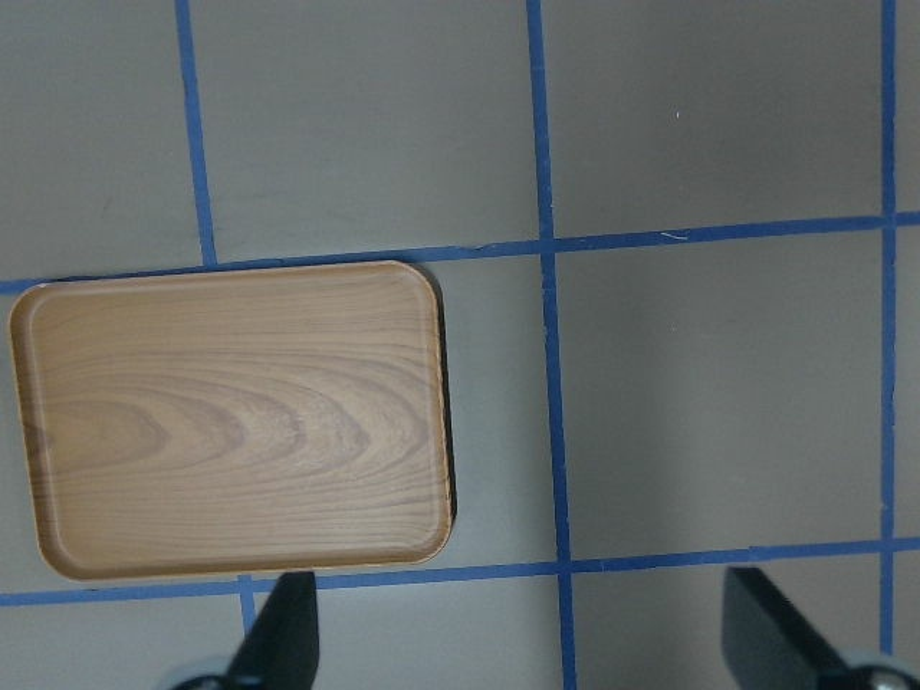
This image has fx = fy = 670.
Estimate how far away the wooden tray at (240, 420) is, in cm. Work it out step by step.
Real span ≈ 31.2 cm
Edge pixels: (25, 435), (444, 409)
Span in pixels = √((444 - 25)² + (435 - 409)²) = 420 px
Depth = focal length · real span / span in pixels = 670 · 31.2 / 420 = 49.8 cm
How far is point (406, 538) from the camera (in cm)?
50.3
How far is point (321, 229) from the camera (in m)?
0.48
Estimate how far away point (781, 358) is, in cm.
48.6
